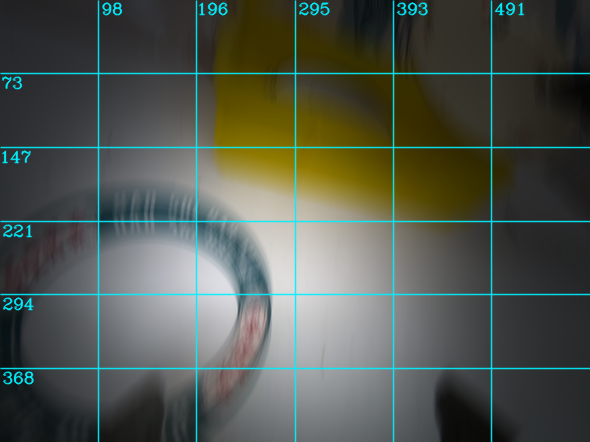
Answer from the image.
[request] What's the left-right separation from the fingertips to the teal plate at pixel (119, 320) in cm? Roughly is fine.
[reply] left by 12 centimetres
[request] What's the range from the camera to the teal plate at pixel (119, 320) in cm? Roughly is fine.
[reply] 19 centimetres
